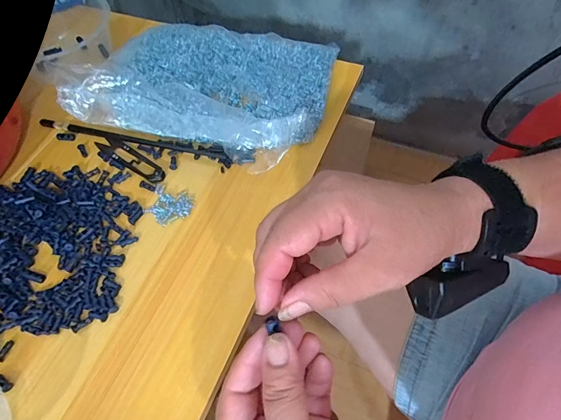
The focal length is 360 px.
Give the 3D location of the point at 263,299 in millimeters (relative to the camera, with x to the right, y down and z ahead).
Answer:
(-9, 48, 192)

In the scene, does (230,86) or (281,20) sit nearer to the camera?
(230,86)

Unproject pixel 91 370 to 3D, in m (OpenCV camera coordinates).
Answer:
(-0.142, 0.121, 0.274)

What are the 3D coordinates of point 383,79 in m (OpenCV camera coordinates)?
(0.228, -0.289, 0.807)

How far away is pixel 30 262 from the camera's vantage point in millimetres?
319

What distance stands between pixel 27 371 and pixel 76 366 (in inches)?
1.42

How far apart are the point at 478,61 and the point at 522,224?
0.61m

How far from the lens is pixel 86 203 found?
1.137ft

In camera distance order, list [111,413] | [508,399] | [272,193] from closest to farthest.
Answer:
1. [508,399]
2. [111,413]
3. [272,193]

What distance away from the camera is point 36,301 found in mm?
300

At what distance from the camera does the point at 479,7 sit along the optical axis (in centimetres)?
62.2

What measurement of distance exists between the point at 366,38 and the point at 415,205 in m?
0.67

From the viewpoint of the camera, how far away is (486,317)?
1.081 ft

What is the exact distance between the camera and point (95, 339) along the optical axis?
0.935 feet

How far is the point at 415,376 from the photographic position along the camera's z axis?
0.35 meters

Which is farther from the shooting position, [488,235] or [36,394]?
[36,394]

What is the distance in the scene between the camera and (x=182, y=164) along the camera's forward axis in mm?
373

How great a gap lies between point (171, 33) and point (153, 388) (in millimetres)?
366

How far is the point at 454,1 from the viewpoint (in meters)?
0.63

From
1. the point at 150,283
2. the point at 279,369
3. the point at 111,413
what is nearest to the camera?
the point at 279,369

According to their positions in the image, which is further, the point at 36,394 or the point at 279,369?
the point at 36,394

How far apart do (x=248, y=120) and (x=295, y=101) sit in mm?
55

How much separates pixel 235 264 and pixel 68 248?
0.15 meters
